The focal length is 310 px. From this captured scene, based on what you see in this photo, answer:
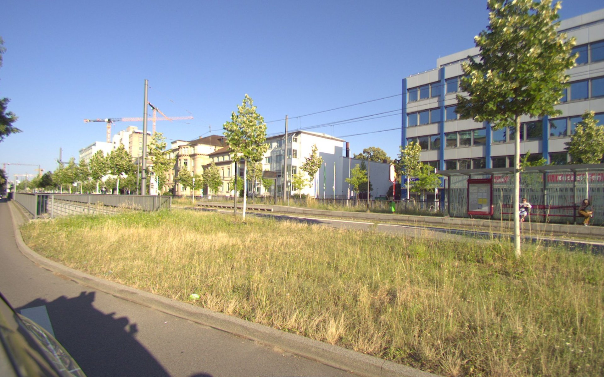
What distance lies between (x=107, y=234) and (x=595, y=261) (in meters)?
11.4

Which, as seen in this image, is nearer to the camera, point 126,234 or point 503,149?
point 126,234

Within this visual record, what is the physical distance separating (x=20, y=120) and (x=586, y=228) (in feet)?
182

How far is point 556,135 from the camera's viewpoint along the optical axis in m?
36.8

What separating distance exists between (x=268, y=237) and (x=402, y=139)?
37386 mm

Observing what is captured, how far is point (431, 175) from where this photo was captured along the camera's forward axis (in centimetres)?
3644

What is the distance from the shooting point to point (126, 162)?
27.6 meters

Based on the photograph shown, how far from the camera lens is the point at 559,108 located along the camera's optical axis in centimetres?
579

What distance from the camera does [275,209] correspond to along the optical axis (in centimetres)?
2796

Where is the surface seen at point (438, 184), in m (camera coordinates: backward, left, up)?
(-36.54, -16.42, 0.32)

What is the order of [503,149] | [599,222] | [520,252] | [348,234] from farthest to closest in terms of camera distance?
[503,149], [599,222], [348,234], [520,252]

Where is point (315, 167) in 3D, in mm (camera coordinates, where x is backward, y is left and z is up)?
(-30091, -1768, 1823)

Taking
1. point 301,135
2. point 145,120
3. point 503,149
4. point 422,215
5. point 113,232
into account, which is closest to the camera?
point 113,232

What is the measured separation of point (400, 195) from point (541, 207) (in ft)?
95.1

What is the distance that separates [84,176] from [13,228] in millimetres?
34292

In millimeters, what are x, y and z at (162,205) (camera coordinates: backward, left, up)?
(-16860, 7243, -970)

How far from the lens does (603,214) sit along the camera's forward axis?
14699 mm

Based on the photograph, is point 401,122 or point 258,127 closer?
point 258,127

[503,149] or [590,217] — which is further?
[503,149]

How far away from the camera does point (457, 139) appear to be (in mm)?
38000

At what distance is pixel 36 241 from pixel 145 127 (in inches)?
636

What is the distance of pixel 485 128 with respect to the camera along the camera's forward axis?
35658mm

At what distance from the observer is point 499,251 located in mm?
6759
